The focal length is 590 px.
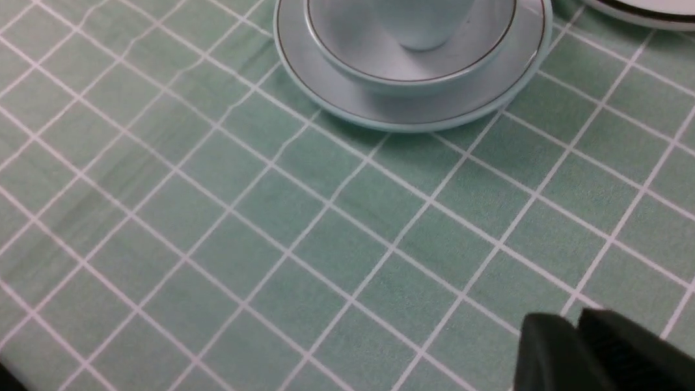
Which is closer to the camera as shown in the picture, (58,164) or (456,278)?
(456,278)

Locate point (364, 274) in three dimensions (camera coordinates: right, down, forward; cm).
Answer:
(1.0, 4.5, 33.8)

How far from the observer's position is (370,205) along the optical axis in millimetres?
356

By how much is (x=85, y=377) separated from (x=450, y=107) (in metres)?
0.26

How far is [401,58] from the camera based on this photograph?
15.40 inches

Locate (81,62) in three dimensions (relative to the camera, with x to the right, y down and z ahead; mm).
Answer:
(-188, -94, 422)

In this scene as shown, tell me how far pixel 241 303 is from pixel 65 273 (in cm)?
10.9

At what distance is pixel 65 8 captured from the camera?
445 mm

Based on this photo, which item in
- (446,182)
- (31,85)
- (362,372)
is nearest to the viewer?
(362,372)

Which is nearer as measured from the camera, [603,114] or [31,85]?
[603,114]

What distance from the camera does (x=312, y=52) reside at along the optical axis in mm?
397

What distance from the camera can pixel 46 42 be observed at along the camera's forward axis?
0.43 m

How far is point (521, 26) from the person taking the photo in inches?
15.16

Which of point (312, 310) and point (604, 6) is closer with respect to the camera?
point (312, 310)

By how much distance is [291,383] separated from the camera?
31.5cm

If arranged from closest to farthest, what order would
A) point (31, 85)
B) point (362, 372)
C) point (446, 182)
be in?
point (362, 372) → point (446, 182) → point (31, 85)

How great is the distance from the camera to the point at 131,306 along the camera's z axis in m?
0.34

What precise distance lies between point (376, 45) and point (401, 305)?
17.5 centimetres

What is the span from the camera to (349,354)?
12.58 inches

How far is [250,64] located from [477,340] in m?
0.24

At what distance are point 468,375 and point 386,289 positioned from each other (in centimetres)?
6.3

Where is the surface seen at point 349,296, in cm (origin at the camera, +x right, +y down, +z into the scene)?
(0.1, 5.8, 33.3)

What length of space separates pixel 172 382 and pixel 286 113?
17.9 centimetres
